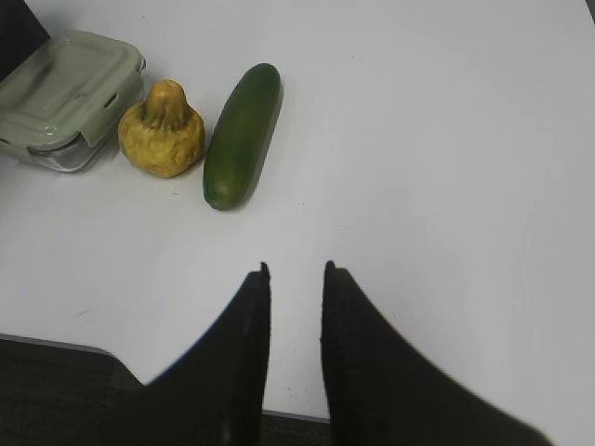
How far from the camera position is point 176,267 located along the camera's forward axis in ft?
1.238

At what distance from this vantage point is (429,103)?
0.486 m

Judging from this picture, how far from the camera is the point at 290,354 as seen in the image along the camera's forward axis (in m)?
0.339

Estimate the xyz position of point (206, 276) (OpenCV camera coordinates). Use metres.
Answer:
(-0.076, 0.057, 0.373)

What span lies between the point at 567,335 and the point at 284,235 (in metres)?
0.232

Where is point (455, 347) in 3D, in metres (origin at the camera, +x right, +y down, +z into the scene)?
(0.116, 0.106, 0.342)

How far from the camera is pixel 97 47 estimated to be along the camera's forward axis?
1.449ft

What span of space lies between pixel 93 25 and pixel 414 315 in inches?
19.68

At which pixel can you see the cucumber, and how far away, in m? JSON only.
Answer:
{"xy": [243, 135], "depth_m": 0.406}

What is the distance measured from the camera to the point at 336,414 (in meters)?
0.102

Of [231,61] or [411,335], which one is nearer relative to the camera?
[411,335]

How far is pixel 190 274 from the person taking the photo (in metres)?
0.374

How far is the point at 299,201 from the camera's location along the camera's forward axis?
1.361 ft

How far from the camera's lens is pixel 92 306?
358mm

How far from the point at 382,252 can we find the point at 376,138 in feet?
0.422

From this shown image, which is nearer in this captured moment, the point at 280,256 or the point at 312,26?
the point at 280,256

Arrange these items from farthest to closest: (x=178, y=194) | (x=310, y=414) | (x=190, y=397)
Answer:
(x=178, y=194) > (x=310, y=414) > (x=190, y=397)

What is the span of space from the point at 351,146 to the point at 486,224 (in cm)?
14.4
